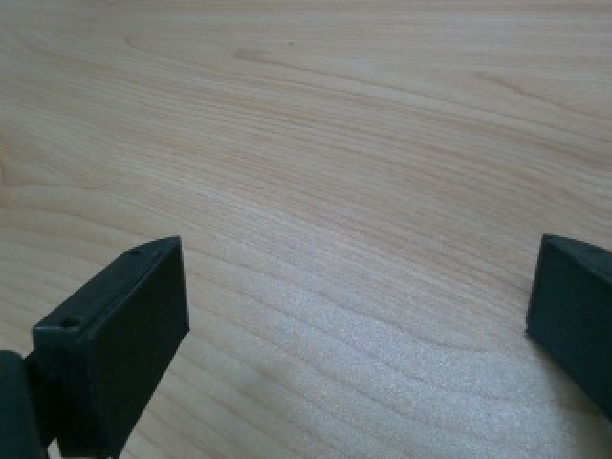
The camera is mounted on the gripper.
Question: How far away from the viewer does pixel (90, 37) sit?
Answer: around 0.267 m

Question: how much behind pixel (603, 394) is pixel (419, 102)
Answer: around 0.081 m

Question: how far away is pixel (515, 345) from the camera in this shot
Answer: around 0.098 m

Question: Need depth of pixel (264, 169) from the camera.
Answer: around 0.155 m

